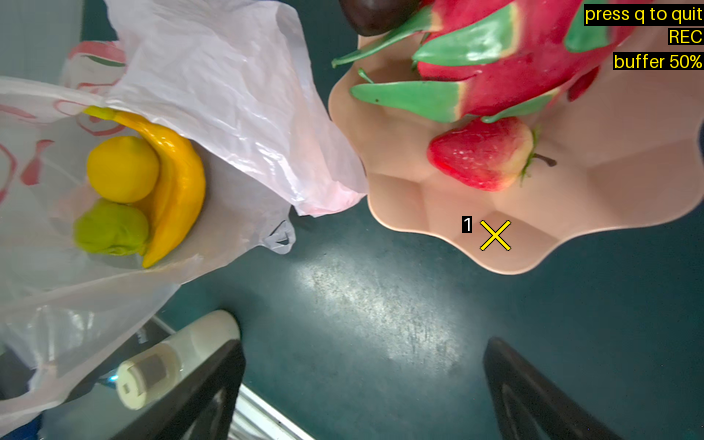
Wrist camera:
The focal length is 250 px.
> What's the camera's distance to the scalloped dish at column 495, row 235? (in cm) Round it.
19cm.
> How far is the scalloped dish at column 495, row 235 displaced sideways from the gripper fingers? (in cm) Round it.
Right 10cm.
